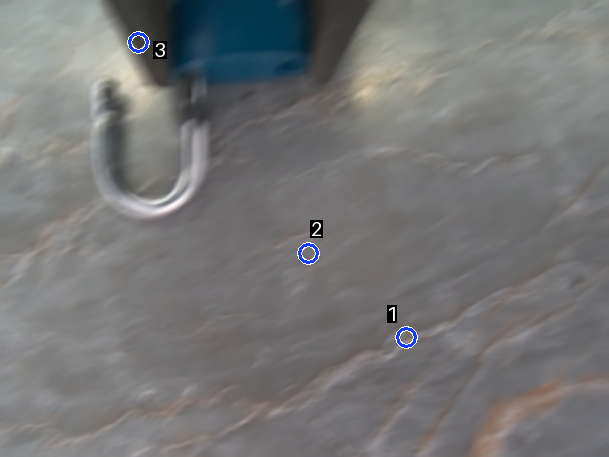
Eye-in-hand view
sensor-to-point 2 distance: 0.102 m
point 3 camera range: 0.074 m
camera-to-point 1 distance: 0.102 m
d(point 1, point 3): 0.096 m
